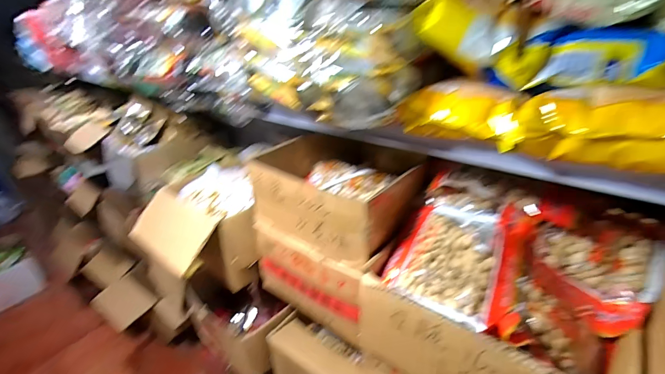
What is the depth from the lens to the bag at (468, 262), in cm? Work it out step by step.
Opposite edges: (503, 183), (439, 314)
Actual size across the view ≈ 25.8 cm
Size in pixels = √((503 - 439)² + (314 - 183)²) = 146 px
Focal length ≈ 320 px
Distance = focal length · actual size / size in pixels = 320 · 25.8 / 146 = 56.5 cm
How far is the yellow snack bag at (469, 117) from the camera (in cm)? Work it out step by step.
Opposite edges: (397, 108), (515, 125)
Actual size across the view ≈ 17.4 cm
Size in pixels = √((515 - 397)² + (125 - 108)²) = 119 px
Distance = focal length · actual size / size in pixels = 320 · 17.4 / 119 = 46.8 cm
